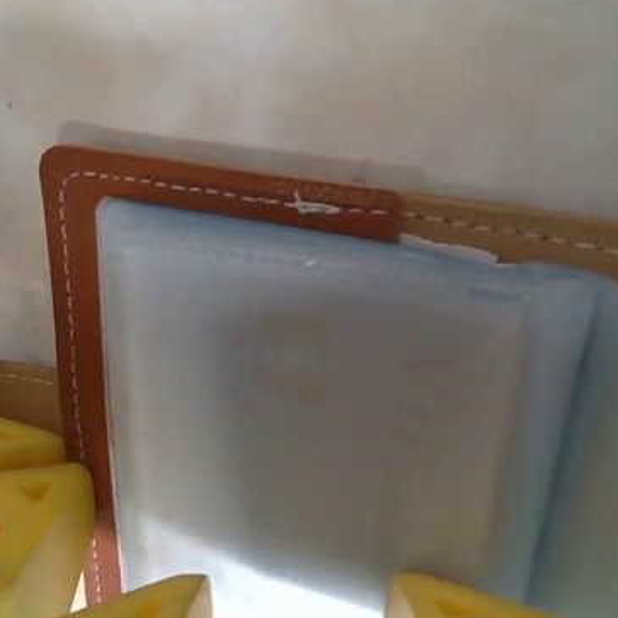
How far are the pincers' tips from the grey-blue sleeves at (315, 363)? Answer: Around 3.4 cm, I'd say.
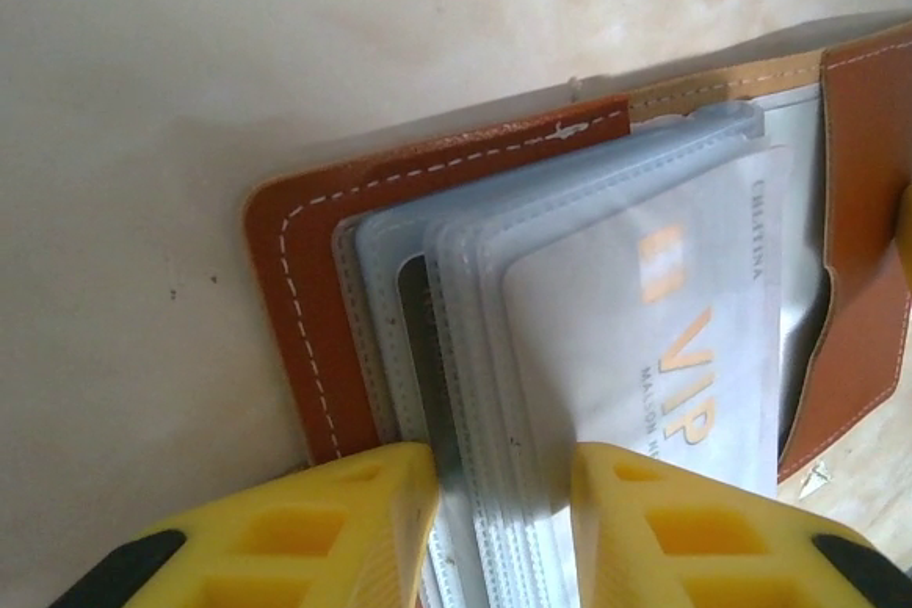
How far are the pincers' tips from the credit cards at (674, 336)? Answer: Around 3.4 cm, I'd say.
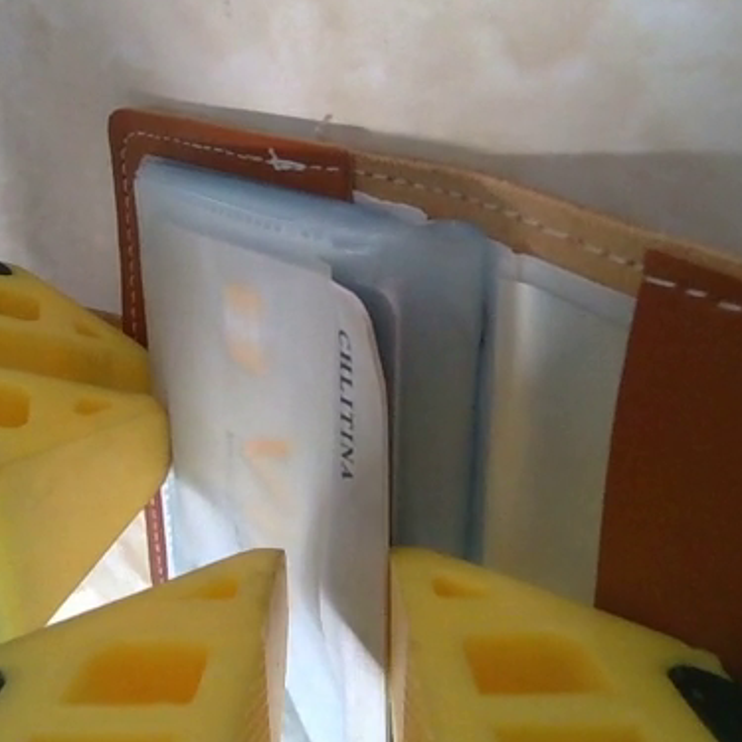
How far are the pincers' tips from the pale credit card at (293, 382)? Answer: Around 2.5 cm, I'd say.
